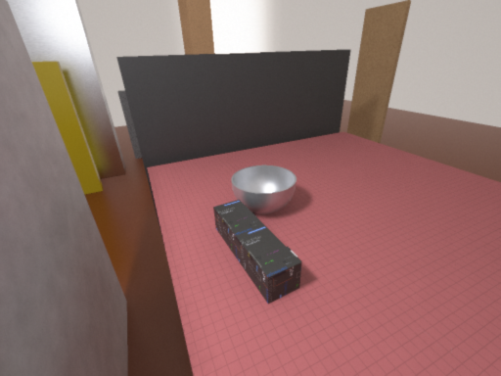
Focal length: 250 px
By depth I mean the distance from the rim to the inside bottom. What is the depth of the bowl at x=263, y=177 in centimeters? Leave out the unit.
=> 8.4
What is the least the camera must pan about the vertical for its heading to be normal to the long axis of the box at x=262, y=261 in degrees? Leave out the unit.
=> 62
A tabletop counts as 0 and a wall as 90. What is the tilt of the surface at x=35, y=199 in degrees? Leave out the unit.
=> 90
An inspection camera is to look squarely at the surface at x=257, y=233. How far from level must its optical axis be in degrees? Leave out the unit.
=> 90
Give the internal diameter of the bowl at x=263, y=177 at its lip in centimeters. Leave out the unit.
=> 16.1
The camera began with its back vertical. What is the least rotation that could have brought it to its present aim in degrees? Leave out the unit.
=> 28
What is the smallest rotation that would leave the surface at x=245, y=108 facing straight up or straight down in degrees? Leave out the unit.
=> 90
